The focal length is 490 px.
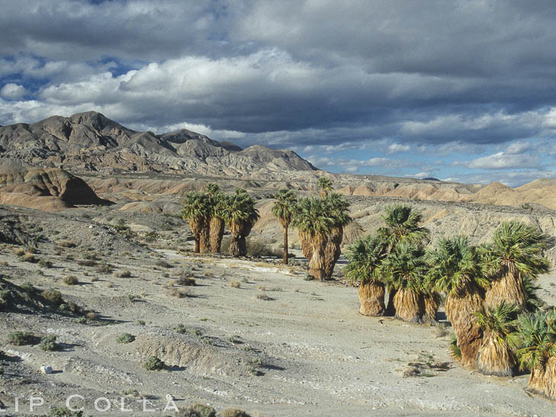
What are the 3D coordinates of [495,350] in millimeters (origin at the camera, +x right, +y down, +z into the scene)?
(8306, 5428, 18923)

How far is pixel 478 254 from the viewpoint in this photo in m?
20.3

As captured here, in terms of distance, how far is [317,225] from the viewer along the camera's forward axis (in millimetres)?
38033

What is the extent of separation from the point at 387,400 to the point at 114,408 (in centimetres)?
851

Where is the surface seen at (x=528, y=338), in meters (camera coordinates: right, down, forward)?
(8.69, 4.51, 17.21)

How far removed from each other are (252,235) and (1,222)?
37.9 m

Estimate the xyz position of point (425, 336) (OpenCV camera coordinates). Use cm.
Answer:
(730, 636, 2451)

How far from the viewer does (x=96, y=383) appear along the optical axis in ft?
47.5

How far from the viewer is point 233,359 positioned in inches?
678

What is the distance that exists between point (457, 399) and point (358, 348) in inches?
216

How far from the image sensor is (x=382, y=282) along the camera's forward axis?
27.5m

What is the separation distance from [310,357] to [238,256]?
31.2m

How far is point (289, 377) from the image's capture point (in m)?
17.0

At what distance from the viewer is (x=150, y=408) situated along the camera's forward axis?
517 inches

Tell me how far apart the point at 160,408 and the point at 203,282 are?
19.8 metres

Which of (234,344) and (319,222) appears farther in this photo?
(319,222)

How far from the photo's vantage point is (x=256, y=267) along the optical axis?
43445 mm

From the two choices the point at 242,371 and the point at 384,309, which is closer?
the point at 242,371

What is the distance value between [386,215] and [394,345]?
8.64 metres

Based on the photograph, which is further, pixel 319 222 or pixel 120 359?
pixel 319 222

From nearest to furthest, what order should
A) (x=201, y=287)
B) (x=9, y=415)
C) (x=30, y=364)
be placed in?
(x=9, y=415) → (x=30, y=364) → (x=201, y=287)

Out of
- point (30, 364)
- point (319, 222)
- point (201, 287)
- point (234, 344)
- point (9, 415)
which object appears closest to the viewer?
point (9, 415)

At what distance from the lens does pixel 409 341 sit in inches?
913
